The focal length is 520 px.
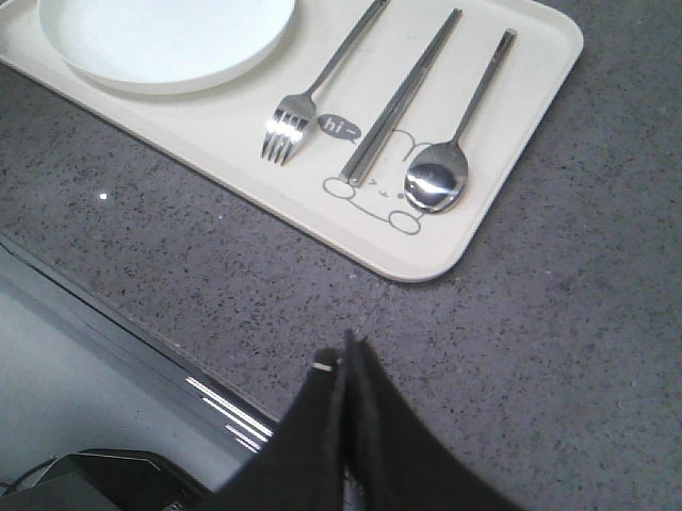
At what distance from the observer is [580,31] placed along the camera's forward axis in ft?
1.275

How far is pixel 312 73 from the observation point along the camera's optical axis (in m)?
0.378

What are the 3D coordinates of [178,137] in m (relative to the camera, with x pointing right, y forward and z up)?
(-0.104, 0.344, 0.069)

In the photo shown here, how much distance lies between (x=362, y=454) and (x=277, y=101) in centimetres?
31.8

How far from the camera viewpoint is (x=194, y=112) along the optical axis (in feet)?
1.168

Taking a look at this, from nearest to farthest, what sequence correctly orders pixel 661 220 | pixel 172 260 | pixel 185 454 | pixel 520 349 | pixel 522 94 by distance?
1. pixel 520 349
2. pixel 172 260
3. pixel 661 220
4. pixel 522 94
5. pixel 185 454

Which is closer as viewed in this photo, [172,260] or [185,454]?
[172,260]

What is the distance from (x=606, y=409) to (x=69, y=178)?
13.07 inches

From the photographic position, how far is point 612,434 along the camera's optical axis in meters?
0.260

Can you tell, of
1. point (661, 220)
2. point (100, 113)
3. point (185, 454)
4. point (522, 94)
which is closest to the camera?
point (661, 220)

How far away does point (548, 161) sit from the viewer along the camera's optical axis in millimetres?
346

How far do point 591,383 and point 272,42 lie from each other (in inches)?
11.72

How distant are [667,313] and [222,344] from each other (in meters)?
0.245

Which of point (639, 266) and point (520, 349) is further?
point (639, 266)

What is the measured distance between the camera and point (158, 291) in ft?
0.958

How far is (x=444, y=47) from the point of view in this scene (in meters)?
0.395

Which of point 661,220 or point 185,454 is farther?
point 185,454

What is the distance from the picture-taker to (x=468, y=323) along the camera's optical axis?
0.942 feet

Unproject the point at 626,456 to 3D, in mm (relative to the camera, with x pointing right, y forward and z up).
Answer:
(139, 255, -103)

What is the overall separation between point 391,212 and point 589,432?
0.156 meters

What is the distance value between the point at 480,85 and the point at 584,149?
0.272 ft

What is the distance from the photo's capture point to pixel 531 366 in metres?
0.276

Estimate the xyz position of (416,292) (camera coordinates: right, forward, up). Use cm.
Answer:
(4.4, 29.6, -2.8)
